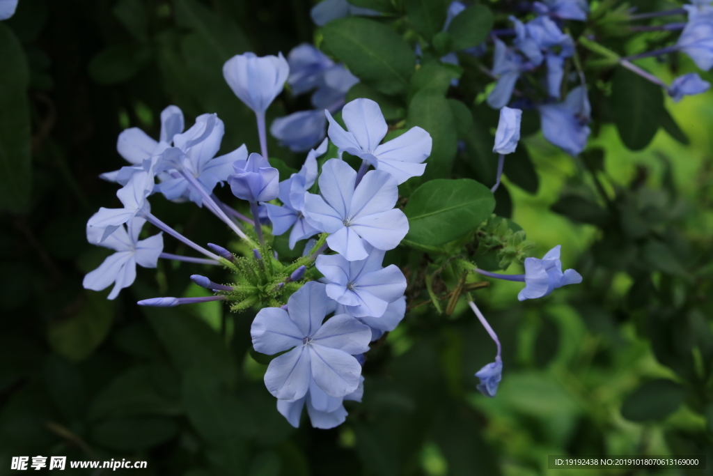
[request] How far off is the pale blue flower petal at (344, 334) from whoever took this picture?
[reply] ~21.5 centimeters
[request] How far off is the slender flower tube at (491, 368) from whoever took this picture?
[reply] ~23.4 centimeters
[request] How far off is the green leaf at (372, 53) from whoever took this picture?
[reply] ~27.2 centimeters
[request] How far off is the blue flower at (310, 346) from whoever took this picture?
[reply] ~21.8 centimeters
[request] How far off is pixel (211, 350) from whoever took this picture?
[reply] ~34.9 centimeters
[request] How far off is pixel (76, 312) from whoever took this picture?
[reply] ~36.2 centimeters
